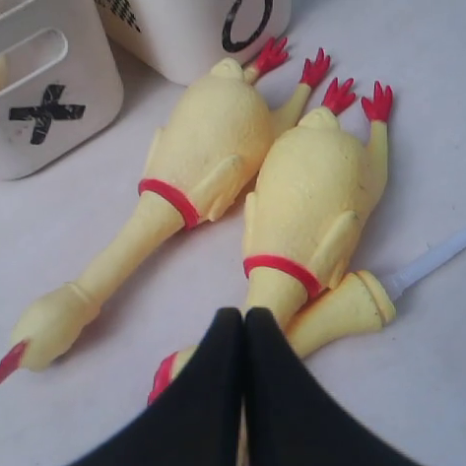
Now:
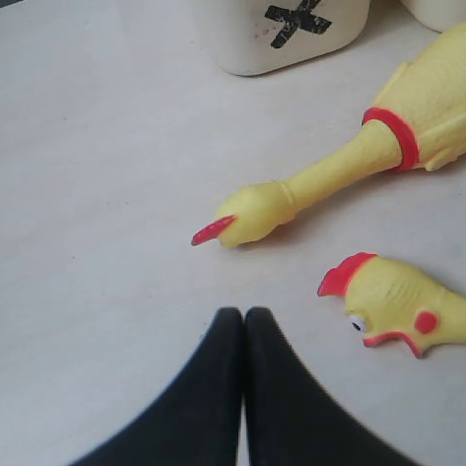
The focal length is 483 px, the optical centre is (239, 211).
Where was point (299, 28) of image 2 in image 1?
[53, 119]
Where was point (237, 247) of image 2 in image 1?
[51, 365]
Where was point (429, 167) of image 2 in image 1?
[212, 218]
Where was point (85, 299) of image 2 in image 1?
out of view
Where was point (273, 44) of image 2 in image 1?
[33, 142]
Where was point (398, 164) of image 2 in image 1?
[183, 224]
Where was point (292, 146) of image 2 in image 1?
[85, 234]
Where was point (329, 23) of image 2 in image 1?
[83, 106]
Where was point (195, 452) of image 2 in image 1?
on the gripper
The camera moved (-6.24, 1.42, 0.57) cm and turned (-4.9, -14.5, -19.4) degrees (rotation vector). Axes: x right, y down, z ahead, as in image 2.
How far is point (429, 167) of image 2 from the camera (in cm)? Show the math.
In image 1: (212, 218)
Lens distortion: small
With the camera's turn undone = (212, 218) rotated by (4.9, 14.5, 19.4) degrees = (340, 188)
Shift in x = 340 - 429 = -89 px
Pixels from centre = 340 - 239 = 101 px
Depth = (focal length · move right - pixels from centre · move ahead) / shift = (483 · (-6.24) - 101 · 0.57) / (-89) = (-3013.92 - 57.57) / (-89) = -3071.49 / (-89) = 34.5 cm
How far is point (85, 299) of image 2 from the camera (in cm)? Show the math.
In image 1: out of view, so can't triangulate
Estimated depth ≈ 36.9 cm
